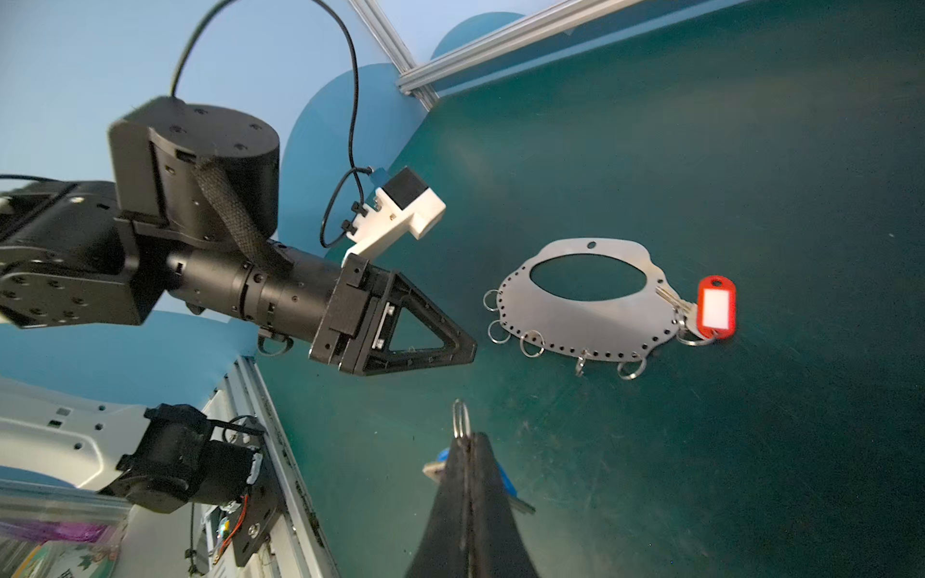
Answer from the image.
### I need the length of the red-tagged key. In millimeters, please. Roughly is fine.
46 mm

